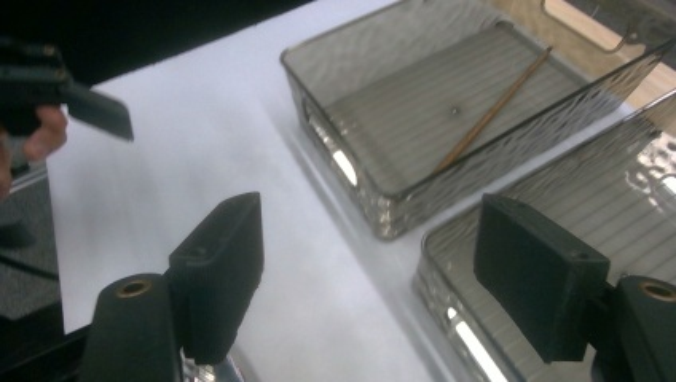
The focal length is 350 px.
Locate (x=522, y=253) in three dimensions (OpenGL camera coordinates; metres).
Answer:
(0.042, -0.014, -0.079)

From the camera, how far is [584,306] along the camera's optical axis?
0.068m

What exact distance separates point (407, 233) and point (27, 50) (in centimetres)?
26.9

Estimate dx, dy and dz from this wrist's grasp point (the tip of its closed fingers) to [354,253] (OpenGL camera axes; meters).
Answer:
(0.004, -0.042, -0.152)

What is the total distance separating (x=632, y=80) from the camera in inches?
10.26

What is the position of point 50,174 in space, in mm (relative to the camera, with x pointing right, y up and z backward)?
(-273, 16, -327)

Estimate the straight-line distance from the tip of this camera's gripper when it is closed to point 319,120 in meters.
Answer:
0.146

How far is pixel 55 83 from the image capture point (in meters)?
0.194

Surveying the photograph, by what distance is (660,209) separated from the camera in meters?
0.258

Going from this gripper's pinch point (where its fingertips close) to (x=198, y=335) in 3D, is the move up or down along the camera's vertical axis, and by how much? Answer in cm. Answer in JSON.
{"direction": "down", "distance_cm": 2.1}

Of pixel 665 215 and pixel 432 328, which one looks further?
pixel 665 215

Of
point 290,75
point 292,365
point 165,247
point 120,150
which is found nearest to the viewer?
point 292,365

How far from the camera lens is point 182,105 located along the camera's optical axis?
1.163ft

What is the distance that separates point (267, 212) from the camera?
0.947 ft

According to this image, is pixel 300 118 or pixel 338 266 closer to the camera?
pixel 338 266

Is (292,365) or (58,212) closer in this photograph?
(292,365)

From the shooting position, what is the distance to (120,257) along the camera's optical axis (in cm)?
28.0

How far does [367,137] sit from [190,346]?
0.266m

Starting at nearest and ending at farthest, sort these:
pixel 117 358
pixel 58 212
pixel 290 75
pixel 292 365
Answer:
pixel 117 358, pixel 292 365, pixel 290 75, pixel 58 212

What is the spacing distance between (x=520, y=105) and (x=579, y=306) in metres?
0.295

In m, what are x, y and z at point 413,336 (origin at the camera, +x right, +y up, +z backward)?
(0.051, -0.099, -0.233)

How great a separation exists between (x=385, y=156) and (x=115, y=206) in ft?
0.790

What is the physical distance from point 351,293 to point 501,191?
0.123 metres

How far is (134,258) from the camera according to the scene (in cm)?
27.8

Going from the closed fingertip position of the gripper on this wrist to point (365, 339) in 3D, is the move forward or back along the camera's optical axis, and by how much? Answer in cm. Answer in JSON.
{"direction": "forward", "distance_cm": 12.2}

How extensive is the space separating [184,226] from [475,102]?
0.929 ft

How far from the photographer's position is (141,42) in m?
0.868
